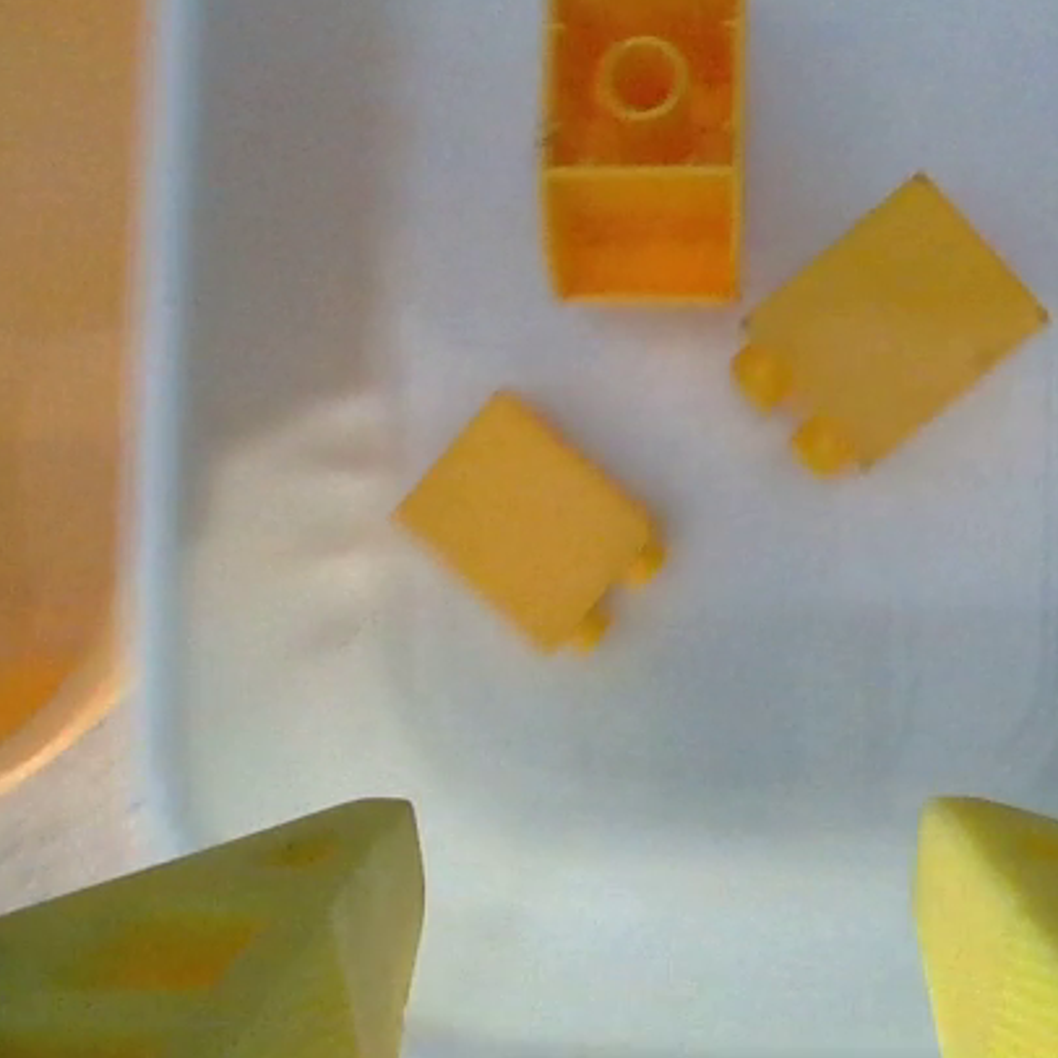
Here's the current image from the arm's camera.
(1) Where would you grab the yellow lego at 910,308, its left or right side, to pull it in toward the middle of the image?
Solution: Left.
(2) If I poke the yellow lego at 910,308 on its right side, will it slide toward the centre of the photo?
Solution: Yes.
